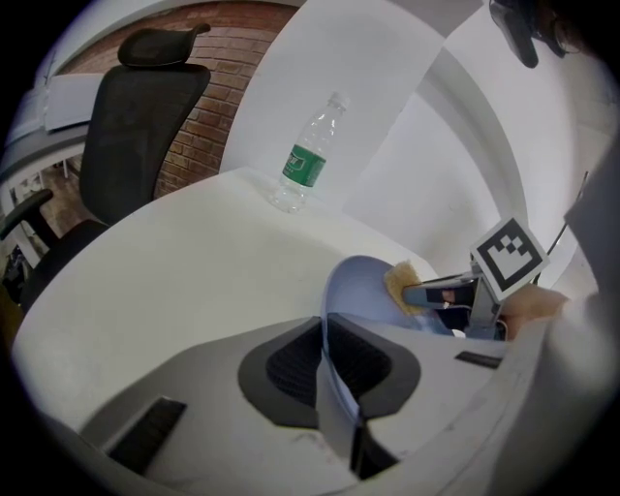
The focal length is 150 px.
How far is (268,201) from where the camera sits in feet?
0.91

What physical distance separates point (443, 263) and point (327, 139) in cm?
102.7

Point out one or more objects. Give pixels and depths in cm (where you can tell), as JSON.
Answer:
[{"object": "green label", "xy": [308, 159], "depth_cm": 22.7}, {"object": "black office chair", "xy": [137, 115]}]

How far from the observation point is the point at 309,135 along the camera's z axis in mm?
221

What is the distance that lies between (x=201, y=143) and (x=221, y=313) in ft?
2.48

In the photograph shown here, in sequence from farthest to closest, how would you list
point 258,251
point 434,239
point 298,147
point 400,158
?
point 434,239, point 400,158, point 298,147, point 258,251

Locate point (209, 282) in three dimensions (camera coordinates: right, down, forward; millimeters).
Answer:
(-92, 33, 110)

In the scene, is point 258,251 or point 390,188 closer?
point 258,251

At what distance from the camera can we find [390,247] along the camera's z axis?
437mm

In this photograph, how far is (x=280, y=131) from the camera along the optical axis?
12.99 inches

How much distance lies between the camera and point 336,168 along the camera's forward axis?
0.39 meters

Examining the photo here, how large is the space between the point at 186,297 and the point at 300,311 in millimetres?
102

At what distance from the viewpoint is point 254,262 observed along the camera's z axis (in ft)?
0.50

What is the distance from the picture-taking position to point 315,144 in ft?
0.73

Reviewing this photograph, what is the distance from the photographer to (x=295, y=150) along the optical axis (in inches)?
8.99

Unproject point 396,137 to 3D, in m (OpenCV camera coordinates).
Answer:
(0.292, -0.387, 0.412)

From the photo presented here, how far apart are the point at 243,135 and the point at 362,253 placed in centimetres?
44.4

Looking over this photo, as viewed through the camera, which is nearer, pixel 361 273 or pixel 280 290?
pixel 280 290
